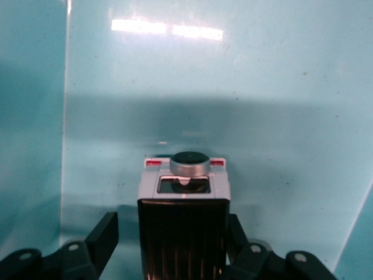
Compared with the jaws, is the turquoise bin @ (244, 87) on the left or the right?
Right
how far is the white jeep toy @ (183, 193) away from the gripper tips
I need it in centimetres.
~6.5 centimetres
